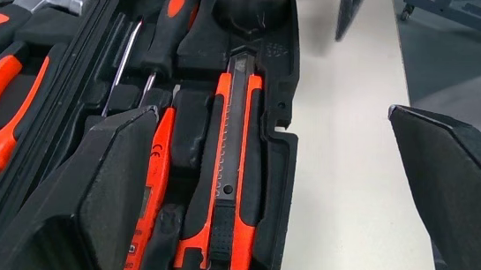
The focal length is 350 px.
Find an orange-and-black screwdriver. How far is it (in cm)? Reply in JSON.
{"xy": [214, 257], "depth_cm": 17.0}
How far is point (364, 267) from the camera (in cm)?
18.0
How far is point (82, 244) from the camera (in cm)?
6.1
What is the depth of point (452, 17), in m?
1.080
